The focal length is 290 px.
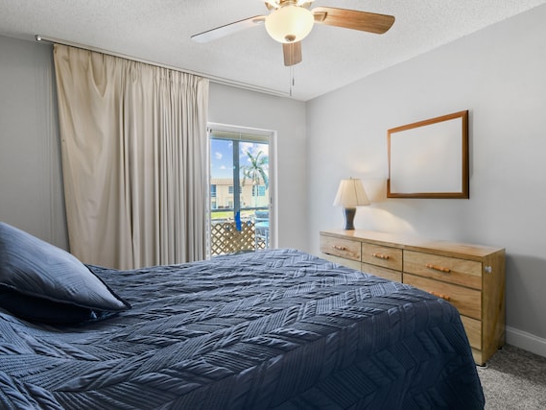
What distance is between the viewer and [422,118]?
2.69m

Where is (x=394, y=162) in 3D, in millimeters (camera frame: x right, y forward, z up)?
(1254, 2910, 434)

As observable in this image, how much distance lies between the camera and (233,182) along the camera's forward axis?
365 centimetres

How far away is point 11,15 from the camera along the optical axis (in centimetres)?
213

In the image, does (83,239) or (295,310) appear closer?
(295,310)

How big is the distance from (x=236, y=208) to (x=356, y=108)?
190 centimetres

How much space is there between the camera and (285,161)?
156 inches

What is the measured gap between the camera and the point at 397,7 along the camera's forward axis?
1.97m

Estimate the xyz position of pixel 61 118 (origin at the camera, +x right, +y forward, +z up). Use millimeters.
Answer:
(-1827, 2529, 749)

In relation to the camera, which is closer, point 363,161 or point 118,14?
point 118,14

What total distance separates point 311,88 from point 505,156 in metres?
2.21

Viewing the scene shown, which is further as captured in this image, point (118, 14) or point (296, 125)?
point (296, 125)

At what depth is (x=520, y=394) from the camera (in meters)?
1.60

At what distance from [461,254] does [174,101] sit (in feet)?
9.69

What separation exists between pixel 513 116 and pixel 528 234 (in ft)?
2.88

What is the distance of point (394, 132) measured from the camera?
290 centimetres

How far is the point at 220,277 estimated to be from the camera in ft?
5.08

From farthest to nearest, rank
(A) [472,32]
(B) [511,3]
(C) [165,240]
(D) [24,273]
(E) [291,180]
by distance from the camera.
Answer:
(E) [291,180] → (C) [165,240] → (A) [472,32] → (B) [511,3] → (D) [24,273]

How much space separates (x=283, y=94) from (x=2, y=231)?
129 inches

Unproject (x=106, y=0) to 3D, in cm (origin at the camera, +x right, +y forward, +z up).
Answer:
(-111, 194, 137)

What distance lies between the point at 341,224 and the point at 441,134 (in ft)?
5.11

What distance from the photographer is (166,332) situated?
0.93m

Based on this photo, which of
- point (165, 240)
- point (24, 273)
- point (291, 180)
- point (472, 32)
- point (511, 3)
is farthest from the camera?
point (291, 180)
